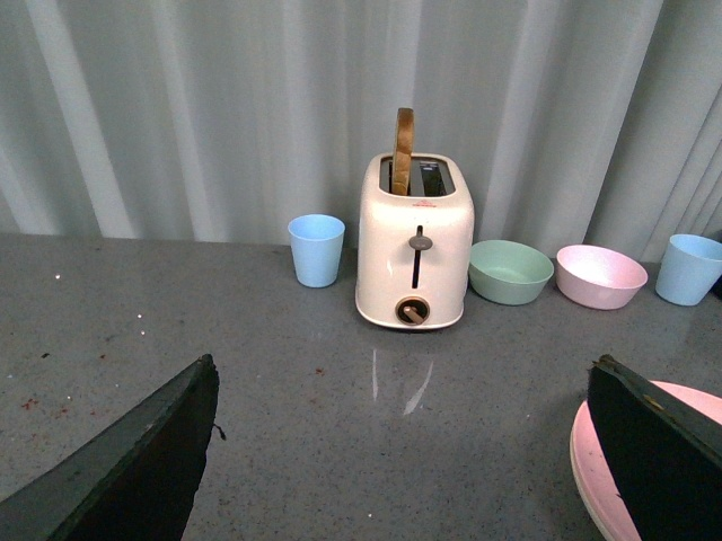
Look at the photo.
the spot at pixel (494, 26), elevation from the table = 33 centimeters.
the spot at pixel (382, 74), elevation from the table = 27 centimeters.
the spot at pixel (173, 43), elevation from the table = 30 centimeters.
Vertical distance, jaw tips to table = 28 centimeters.
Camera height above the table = 35 centimeters.
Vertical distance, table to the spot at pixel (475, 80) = 27 centimeters.
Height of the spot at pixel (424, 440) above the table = 0 centimeters.
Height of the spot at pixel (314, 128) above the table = 19 centimeters.
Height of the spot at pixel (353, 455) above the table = 0 centimeters.
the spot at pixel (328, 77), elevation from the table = 26 centimeters.
